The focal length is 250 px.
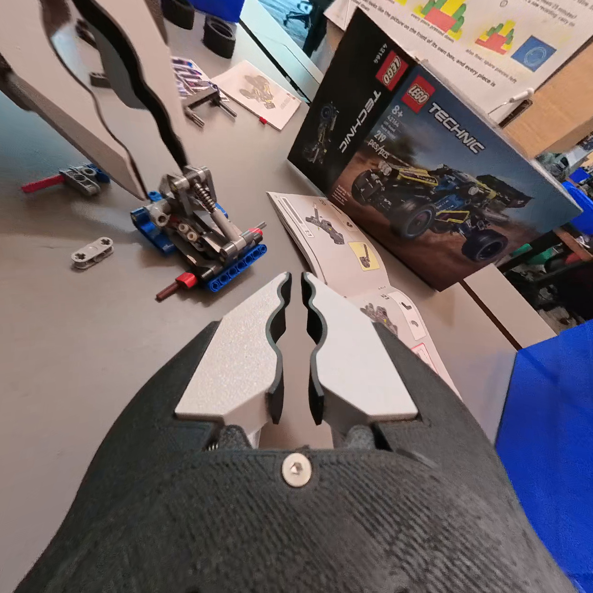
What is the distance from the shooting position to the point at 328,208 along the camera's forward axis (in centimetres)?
29.8

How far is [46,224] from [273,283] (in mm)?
146

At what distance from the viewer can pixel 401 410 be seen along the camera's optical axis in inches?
2.53

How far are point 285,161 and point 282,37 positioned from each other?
1.626 feet

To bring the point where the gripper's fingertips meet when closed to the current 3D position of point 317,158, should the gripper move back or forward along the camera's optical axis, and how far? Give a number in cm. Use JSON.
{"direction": "forward", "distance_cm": 13.6}

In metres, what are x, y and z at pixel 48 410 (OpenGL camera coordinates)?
(-0.110, -0.051, -0.111)

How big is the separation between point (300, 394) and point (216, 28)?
0.52 metres

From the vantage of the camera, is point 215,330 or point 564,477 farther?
point 564,477

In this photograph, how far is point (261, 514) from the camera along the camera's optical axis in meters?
0.04

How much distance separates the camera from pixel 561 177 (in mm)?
1321

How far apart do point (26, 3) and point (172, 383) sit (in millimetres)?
161

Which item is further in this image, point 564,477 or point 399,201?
point 399,201

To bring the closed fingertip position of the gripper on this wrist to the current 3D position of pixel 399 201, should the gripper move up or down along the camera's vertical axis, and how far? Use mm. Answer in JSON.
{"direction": "up", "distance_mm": 90}

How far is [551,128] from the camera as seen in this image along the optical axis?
0.863 feet

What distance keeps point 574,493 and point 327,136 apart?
1.124 feet

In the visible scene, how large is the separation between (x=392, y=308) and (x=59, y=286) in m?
0.25

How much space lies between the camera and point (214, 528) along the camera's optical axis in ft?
0.14

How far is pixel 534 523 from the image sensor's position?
0.15 m

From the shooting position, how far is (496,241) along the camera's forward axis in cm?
25.6

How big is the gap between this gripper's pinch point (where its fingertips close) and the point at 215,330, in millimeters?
74

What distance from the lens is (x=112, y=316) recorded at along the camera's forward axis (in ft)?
0.46

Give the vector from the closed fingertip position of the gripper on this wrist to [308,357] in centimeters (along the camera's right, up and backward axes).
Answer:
(0.9, -6.0, -3.4)

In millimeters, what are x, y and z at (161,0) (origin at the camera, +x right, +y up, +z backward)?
(-185, 404, -340)

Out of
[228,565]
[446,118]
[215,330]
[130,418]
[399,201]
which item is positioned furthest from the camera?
[399,201]

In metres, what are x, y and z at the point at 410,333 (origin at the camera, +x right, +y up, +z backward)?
(0.112, -0.036, -0.243)

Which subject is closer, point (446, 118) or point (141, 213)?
point (141, 213)

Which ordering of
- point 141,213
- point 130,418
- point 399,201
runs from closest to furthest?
point 130,418 → point 141,213 → point 399,201
